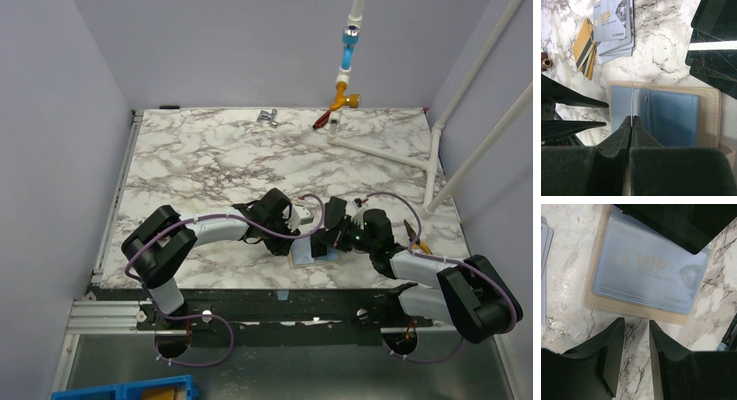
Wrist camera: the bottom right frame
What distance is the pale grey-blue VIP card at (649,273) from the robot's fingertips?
The fingertips are 4.8 cm from the pale grey-blue VIP card at (649,273).
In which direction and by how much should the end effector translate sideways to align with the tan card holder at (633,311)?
Looks like 0.2 cm to the left.
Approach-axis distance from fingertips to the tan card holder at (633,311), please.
The tan card holder at (633,311) is 1.0 cm ahead.
